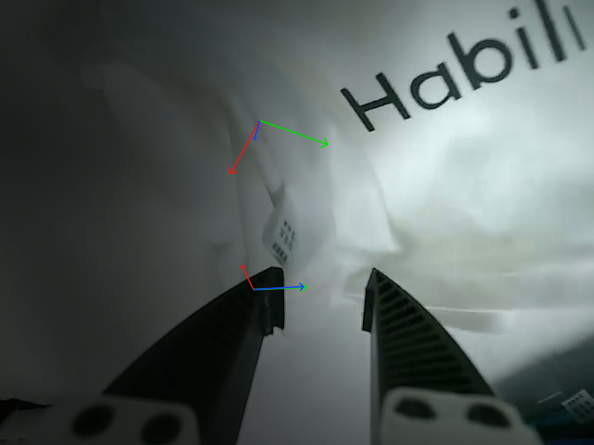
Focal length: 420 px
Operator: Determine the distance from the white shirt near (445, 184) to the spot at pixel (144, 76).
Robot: 4.8 in
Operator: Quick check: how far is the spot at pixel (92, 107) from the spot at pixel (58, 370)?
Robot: 5.6 in
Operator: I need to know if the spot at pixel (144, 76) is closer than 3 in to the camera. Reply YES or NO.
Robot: NO
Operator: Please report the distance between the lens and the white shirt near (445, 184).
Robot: 6.6 in
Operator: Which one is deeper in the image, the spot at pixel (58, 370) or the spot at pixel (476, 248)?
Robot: the spot at pixel (58, 370)
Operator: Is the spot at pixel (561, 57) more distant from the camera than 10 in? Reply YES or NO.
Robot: NO
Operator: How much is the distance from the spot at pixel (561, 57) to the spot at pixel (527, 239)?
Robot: 2.8 in
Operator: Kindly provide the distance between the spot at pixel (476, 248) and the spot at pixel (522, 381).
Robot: 3.3 in
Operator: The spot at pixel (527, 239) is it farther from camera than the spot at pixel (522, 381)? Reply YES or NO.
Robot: NO
